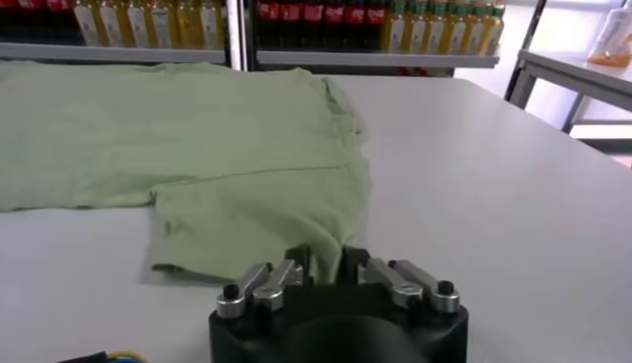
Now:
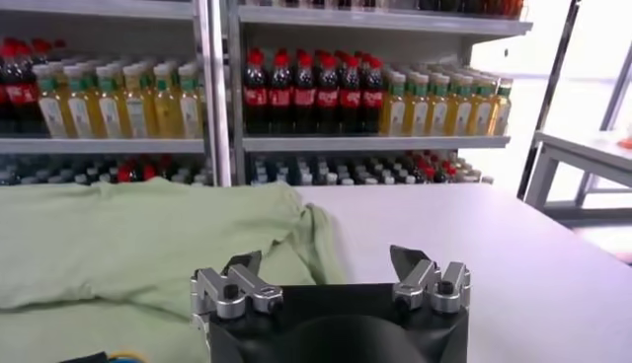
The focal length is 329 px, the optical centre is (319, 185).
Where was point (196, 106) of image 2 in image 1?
[214, 18]
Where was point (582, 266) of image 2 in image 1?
[507, 120]
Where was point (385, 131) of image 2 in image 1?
[385, 48]
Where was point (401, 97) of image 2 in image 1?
[401, 15]
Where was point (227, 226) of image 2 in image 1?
[264, 91]
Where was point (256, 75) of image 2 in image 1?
out of view
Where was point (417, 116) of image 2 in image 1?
[415, 35]
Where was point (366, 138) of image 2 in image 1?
[368, 54]
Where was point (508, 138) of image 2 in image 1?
[497, 59]
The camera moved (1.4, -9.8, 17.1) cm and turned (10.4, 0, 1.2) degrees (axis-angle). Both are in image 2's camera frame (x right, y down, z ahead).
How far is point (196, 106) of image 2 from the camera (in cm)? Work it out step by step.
In image 1: (214, 18)
Lens distortion: small
Corrected for the turn = (214, 18) rotated by (-10.4, 0, -1.2) degrees = (219, 89)
Disparity in x = 219 − 196 = 23 px
Pixels from centre = 219 − 319 = -100 px
Depth = (focal length × move right − pixels from centre × move ahead) / disparity = (329 × 1.4 − (-100) × 17.1) / 23 = (460.6 − (-1710)) / 23 = 2170.6 / 23 = 94.4 cm
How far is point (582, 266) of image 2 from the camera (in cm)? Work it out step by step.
In image 1: (507, 120)
Lens distortion: small
Corrected for the turn = (507, 120) rotated by (-10.4, 0, -1.2) degrees = (503, 177)
Disparity in y = 177 − 266 = -89 px
Pixels from centre = 177 − 185 = -8 px
Depth = (focal length × move down − pixels from centre × move ahead) / disparity = (329 × (-9.8) − (-8) × 17.1) / (-89) = (-3224.2 − (-136.8)) / (-89) = -3087.4 / (-89) = 34.7 cm
